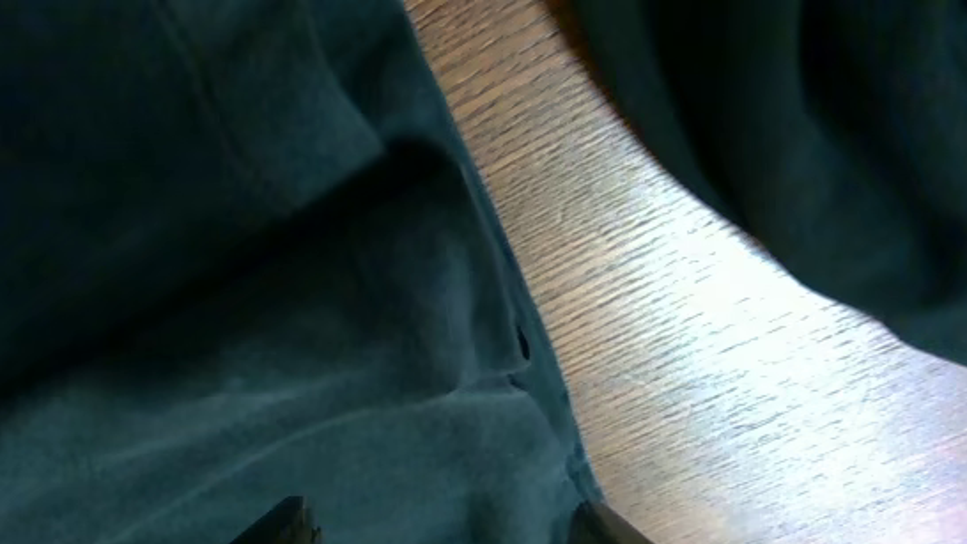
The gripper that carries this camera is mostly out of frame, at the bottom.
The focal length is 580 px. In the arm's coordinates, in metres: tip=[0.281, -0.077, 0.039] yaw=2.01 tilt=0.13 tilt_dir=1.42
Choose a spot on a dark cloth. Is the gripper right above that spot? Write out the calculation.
Dark cloth: at (211, 325)
Spot straight below the gripper: (424, 400)
Error right in the image: about -0.043 m
Error up in the image: about 0.018 m
Image right, in the arm's axes = (cos(yaw), sin(yaw)) = (cos(2.01), sin(2.01)) = (-0.425, 0.905)
Image up, in the arm's axes = (-sin(yaw), cos(yaw)) = (-0.905, -0.425)
Move = error right * image right + error up * image up = -0.043 * (-0.425, 0.905) + 0.018 * (-0.905, -0.425) = (0.002, -0.047) m
Goal = tip + move = (0.281, -0.077) + (0.002, -0.047) = (0.283, -0.124) m
Distance to move = sqrt(0.002^2 + (-0.047)^2) = 0.047 m
Lined up (within 0.02 m)? 0.047 >= 0.02, so no
